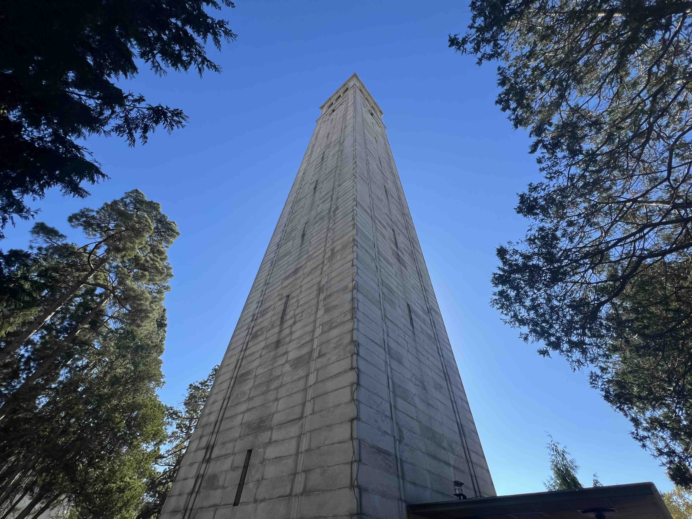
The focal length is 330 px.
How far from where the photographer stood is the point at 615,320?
869 cm

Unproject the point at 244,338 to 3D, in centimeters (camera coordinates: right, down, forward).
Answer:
(-291, 229, 941)

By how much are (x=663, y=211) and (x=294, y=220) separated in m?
11.7

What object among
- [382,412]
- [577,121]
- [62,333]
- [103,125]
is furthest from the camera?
[62,333]

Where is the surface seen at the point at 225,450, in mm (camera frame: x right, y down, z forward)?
(-2378, 3783, 6477)

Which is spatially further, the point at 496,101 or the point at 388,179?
the point at 388,179

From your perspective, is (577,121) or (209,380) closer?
(577,121)

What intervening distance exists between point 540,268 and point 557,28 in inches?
244

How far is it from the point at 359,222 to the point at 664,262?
8397 millimetres

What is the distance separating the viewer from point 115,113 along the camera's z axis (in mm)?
6832

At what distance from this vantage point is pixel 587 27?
7996 mm

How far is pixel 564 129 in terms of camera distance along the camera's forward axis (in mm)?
8586

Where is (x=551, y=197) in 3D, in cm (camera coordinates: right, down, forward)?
(565, -170, 901)

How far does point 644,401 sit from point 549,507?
8443 mm

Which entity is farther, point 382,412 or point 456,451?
point 456,451

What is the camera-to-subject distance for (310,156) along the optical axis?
65.4ft

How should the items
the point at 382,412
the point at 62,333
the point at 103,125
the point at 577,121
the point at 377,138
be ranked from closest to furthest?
the point at 382,412
the point at 103,125
the point at 577,121
the point at 62,333
the point at 377,138

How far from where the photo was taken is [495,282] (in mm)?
9820

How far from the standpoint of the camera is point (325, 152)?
17875 mm

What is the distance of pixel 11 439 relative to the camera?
11508mm

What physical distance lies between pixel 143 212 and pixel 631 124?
71.7 feet

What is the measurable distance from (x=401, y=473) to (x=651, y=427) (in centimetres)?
960

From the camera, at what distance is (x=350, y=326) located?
621cm
